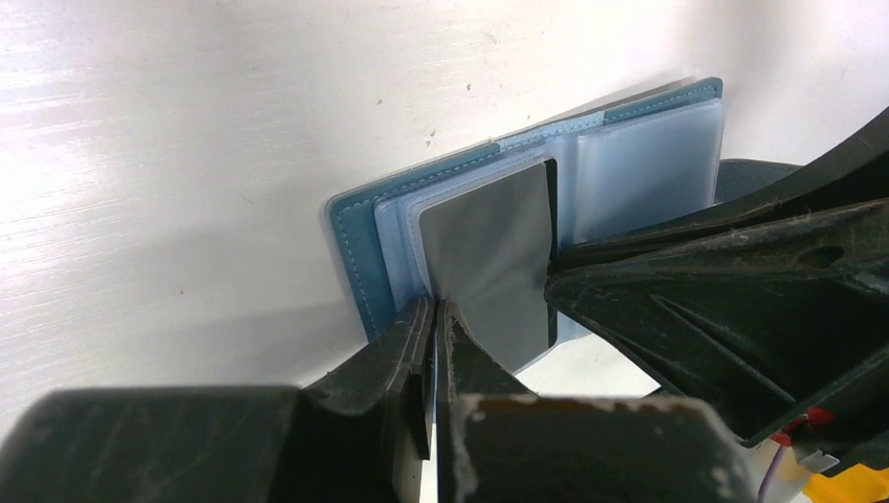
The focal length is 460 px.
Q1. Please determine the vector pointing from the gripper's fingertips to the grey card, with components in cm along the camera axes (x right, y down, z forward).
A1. (1.6, -2.5, 0.1)

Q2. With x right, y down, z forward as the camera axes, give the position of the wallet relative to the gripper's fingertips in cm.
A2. (0.5, -2.4, -0.7)

